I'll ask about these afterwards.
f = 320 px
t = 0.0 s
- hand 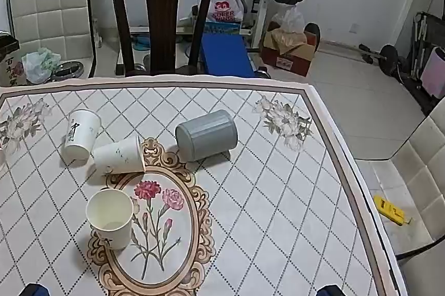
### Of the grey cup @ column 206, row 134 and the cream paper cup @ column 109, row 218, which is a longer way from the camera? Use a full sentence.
Seen from the camera, of the grey cup @ column 206, row 134 and the cream paper cup @ column 109, row 218 the further one is the grey cup.

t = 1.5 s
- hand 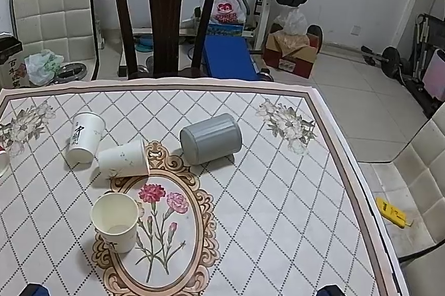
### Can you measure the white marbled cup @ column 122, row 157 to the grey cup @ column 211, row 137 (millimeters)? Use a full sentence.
The estimated distance from the grey cup @ column 211, row 137 to the white marbled cup @ column 122, row 157 is 172 mm.

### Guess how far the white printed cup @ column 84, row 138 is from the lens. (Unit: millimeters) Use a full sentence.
From where the picture was taken, the white printed cup @ column 84, row 138 is about 604 mm away.

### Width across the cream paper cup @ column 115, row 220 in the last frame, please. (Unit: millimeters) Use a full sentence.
The width of the cream paper cup @ column 115, row 220 in the last frame is 70 mm.

